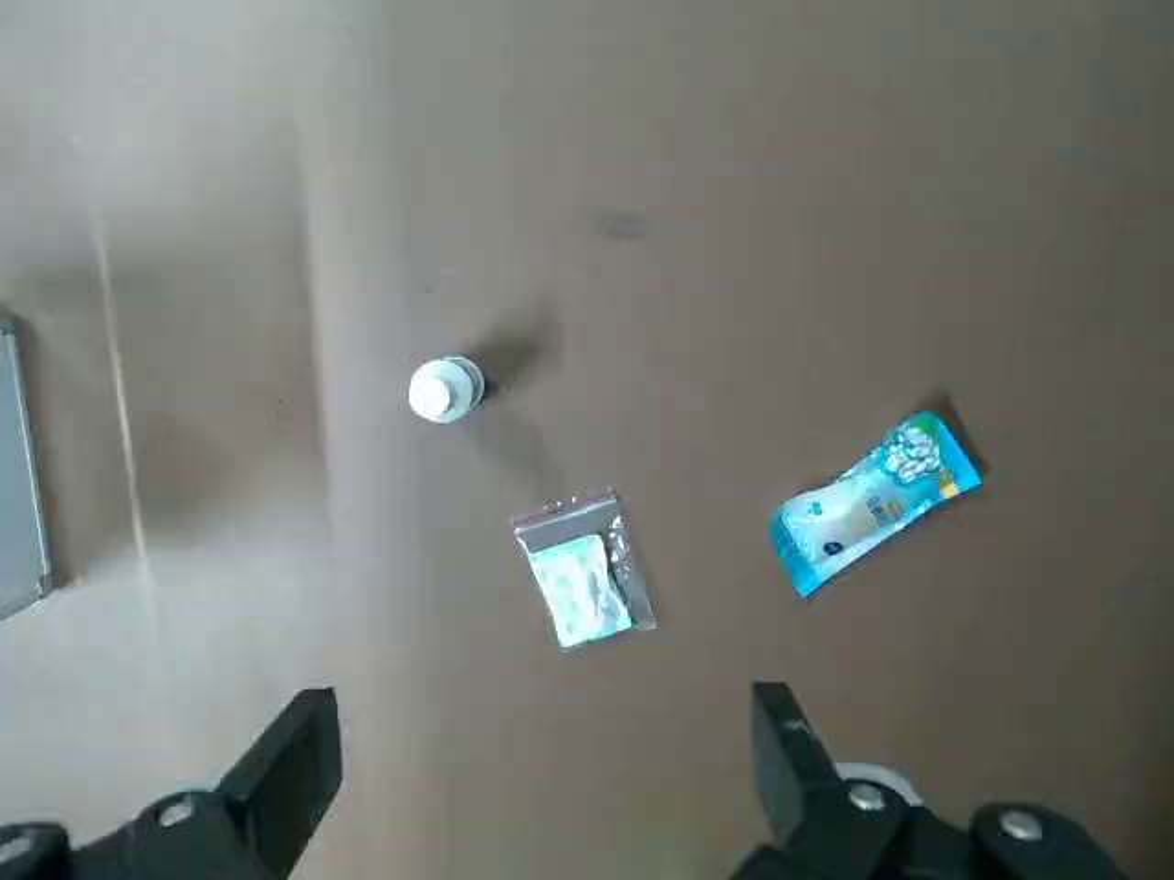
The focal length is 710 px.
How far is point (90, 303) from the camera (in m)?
0.574
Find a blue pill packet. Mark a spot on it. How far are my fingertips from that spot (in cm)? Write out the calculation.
Where the fingertips would meet: pixel (550, 691), depth ≈ 15.6 cm
Blue pill packet: pixel (820, 530), depth ≈ 59.1 cm
Forward = object depth − fingertip depth = 59.1 − 15.6 = 43.5 cm
Right of the fingertips ≈ 20.1 cm
Down from the fingertips ≈ 1.8 cm
Total distance = √(forward² + right² + down²) = √(43.5² + 20.1² + 1.8²) = 48.0 cm
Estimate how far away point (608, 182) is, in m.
0.553
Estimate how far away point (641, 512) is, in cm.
59.8
